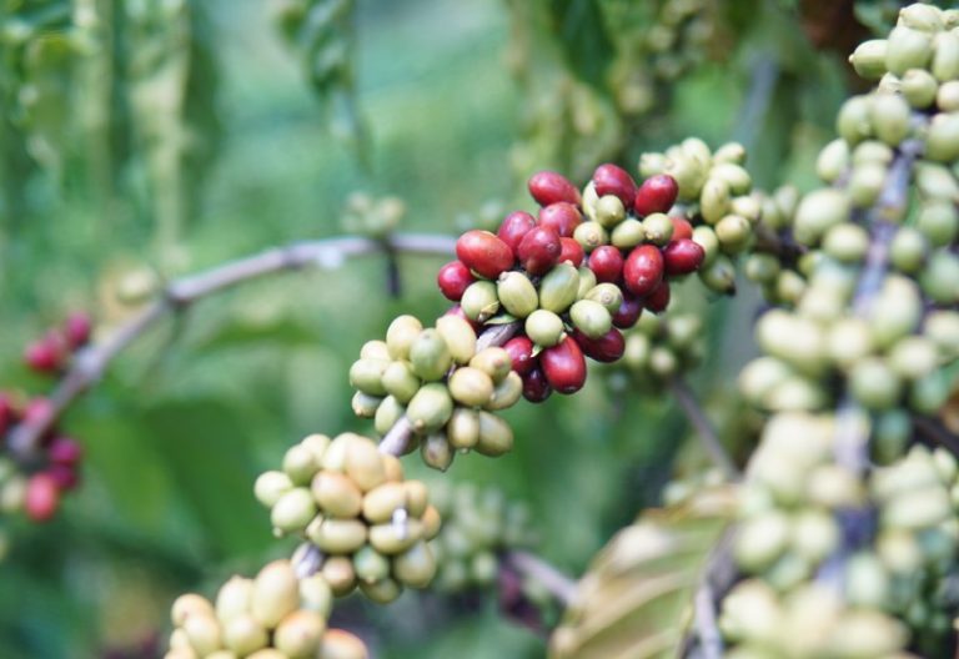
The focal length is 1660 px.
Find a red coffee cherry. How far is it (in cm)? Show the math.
Location: (483, 253)
Endpoints: (457, 240), (512, 266)
Size in the image = √((512 − 457)² + (266 − 240)²) = 61 px
Real size ≈ 1.4 cm
Distance from the camera = focal length × real size ÷ size in the image = 1660 × 1.4 ÷ 61 = 38.1 cm
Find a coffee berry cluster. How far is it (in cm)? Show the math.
Location: (354, 514)
Endpoints: (285, 454), (430, 579)
Size in the image = √((430 − 285)² + (579 − 454)²) = 191 px
Real size ≈ 4.1 cm
Distance from the camera = focal length × real size ÷ size in the image = 1660 × 4.1 ÷ 191 = 35.6 cm
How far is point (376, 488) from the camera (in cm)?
35.8
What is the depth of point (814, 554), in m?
0.31
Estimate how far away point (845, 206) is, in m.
0.35
